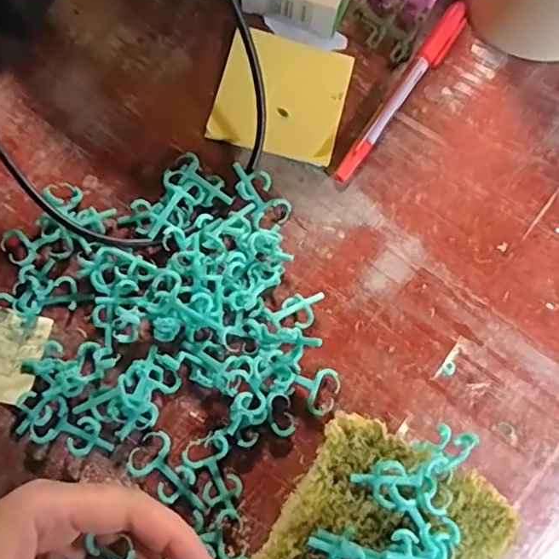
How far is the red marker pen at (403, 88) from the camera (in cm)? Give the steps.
Edges: (464, 5), (342, 183)
Actual size across the view ~ 12.9 cm
Size in the image = sqrt((464 - 342)**2 + (183 - 5)**2) = 216 px
Focal length ~ 570 px
Distance from the camera = focal length * actual size / size in the image = 570 * 12.9 / 216 = 34.0 cm
